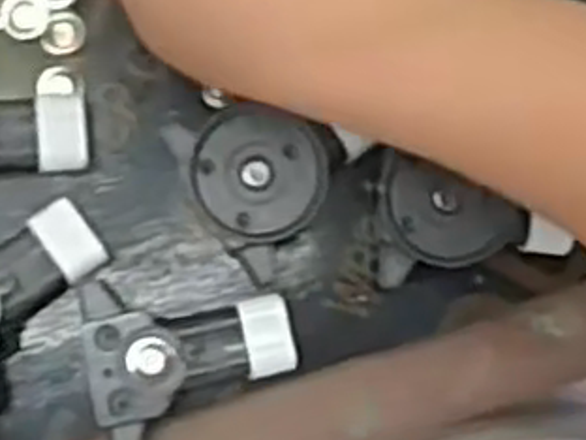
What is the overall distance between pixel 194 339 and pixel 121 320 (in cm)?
2.5

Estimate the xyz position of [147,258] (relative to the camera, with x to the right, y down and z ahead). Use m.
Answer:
(-0.048, 0.013, 0.420)

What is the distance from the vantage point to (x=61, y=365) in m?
0.42

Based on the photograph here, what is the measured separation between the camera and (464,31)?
350 millimetres

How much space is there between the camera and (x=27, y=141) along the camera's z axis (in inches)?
15.98

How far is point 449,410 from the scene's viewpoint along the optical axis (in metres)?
0.42

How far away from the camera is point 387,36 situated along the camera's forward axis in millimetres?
353

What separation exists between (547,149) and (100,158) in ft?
0.50

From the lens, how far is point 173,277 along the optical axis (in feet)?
1.39

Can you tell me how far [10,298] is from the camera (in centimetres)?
39.8

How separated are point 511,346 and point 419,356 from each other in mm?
31

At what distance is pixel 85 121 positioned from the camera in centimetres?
41.0

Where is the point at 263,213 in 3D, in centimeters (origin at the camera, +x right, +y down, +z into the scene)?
(-0.9, -0.2, 39.9)

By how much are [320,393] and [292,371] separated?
0.038ft

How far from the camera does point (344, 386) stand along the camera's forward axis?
0.41m

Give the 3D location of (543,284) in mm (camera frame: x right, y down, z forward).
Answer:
(82, 21, 420)

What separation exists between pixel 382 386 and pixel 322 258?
0.05 meters
